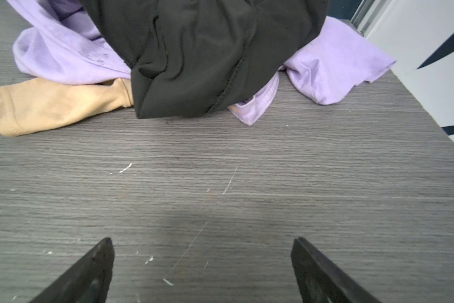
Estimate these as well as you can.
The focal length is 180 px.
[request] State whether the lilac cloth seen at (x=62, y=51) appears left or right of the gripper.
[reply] left
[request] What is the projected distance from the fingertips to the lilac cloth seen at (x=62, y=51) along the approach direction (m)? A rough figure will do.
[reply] ~0.14 m
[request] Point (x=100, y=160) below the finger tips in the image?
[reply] no
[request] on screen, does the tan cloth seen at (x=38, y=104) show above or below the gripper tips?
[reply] above
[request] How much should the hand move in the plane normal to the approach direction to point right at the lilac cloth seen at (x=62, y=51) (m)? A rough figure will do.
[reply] 0.14 m to the left, 0.08 m up
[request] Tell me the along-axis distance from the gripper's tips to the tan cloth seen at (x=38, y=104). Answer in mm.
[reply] ~120 mm
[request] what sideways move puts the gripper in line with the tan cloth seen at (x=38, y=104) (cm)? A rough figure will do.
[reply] 16 cm to the left
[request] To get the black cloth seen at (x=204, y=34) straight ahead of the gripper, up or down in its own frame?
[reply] up
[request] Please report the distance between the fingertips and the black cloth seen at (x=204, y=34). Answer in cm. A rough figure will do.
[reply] ~15 cm
